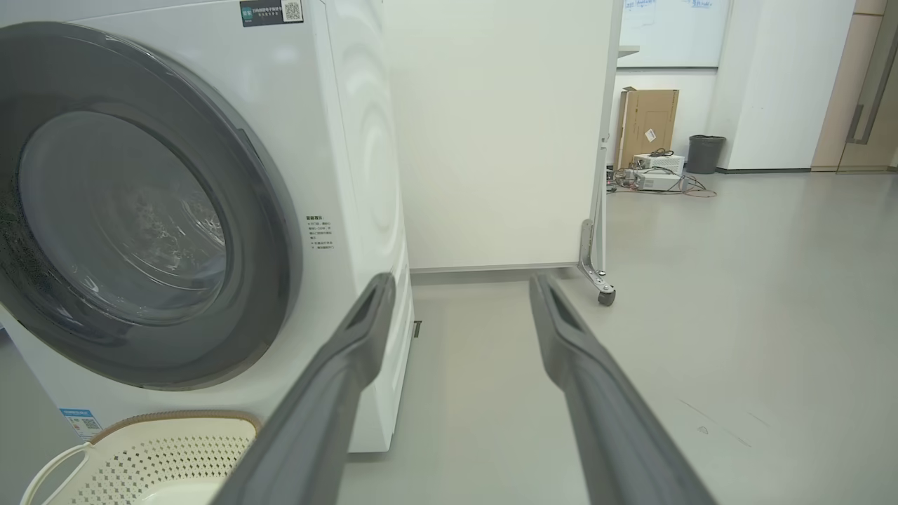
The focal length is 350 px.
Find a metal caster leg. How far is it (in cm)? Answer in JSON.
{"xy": [606, 290], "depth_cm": 98.9}
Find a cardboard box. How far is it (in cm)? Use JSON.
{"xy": [649, 104], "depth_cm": 259.4}
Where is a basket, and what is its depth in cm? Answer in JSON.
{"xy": [163, 456], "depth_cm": 53.8}
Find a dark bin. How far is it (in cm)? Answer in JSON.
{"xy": [706, 146], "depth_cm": 253.8}
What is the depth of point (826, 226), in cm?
145.4
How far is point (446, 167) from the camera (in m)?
1.016
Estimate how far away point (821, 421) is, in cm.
60.5
